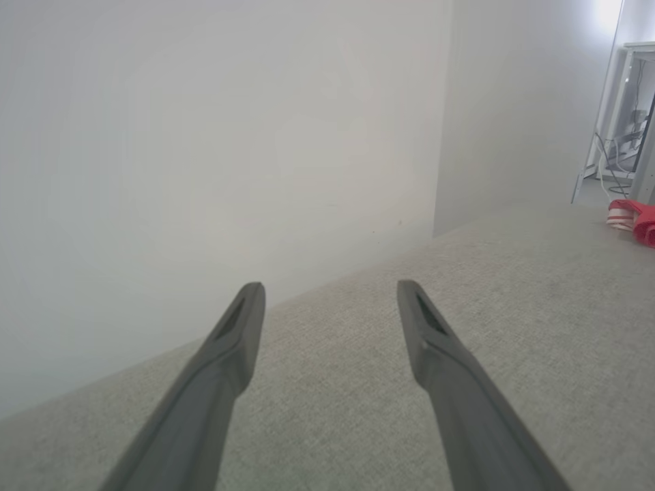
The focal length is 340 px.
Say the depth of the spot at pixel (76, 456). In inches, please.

6.5

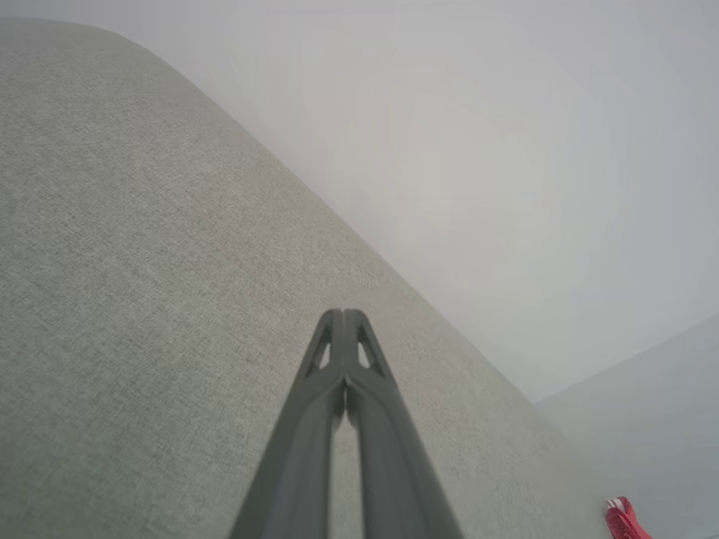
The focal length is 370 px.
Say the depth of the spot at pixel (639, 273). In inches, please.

26.7

